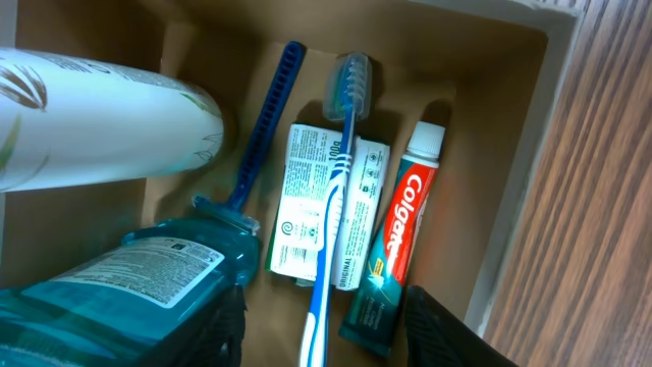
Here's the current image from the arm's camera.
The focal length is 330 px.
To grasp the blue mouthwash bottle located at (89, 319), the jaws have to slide left.
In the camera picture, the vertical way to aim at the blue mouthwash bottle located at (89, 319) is down.
